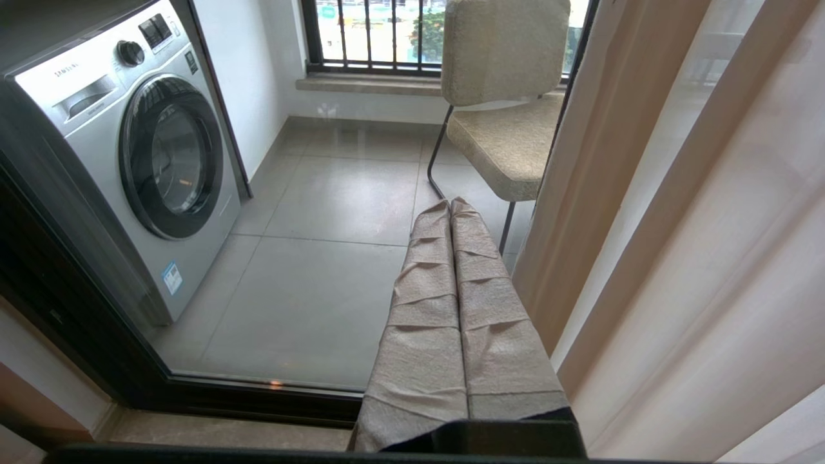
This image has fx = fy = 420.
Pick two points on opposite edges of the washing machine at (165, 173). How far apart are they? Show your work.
Real size ~ 77.3 cm
Edge pixels: (88, 35), (213, 259)
Size in the image = sqrt((213 - 88)**2 + (259 - 35)**2) = 257 px
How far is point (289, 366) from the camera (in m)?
1.258
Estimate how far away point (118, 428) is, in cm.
111.1
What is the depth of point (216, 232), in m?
1.493
